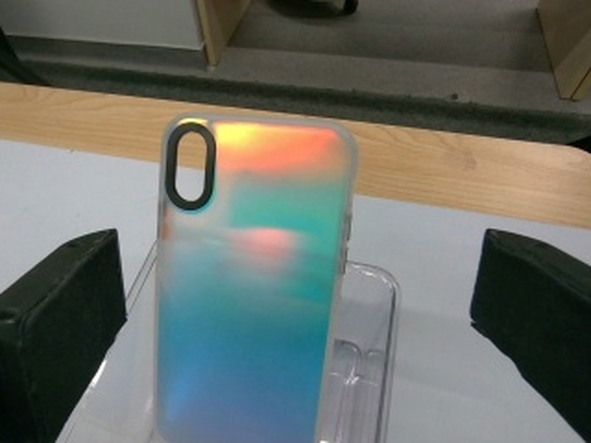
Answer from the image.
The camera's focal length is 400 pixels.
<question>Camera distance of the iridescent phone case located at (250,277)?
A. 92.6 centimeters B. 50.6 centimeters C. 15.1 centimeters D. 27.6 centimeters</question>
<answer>C. 15.1 centimeters</answer>
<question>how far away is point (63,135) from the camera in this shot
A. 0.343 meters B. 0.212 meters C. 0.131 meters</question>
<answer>A. 0.343 meters</answer>
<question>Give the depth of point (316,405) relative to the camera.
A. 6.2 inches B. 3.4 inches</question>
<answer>A. 6.2 inches</answer>
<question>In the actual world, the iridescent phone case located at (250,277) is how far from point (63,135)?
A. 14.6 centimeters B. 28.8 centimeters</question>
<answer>B. 28.8 centimeters</answer>
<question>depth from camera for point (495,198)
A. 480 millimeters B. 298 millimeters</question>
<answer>B. 298 millimeters</answer>
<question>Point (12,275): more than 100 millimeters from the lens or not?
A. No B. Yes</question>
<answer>B. Yes</answer>
